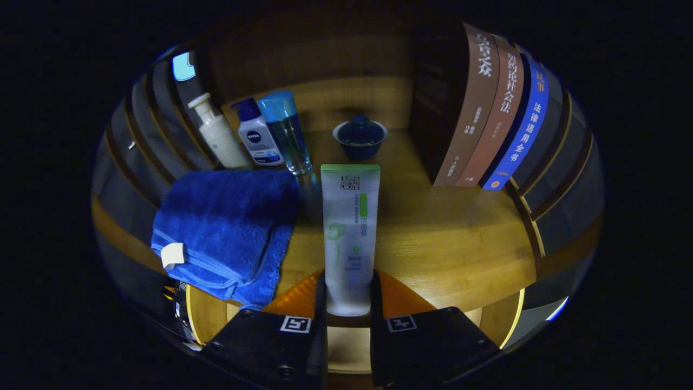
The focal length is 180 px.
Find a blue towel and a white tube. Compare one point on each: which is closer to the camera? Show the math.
Blue towel: pixel (229, 209), depth: about 14.3 cm
White tube: pixel (350, 180), depth: about 11.2 cm
Depths: 11.2 < 14.3
Closer to the camera: white tube
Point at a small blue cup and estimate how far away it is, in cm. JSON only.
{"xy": [359, 134], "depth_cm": 21.3}
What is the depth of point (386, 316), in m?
0.070
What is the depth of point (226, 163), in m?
0.224
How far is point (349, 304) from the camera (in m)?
0.109
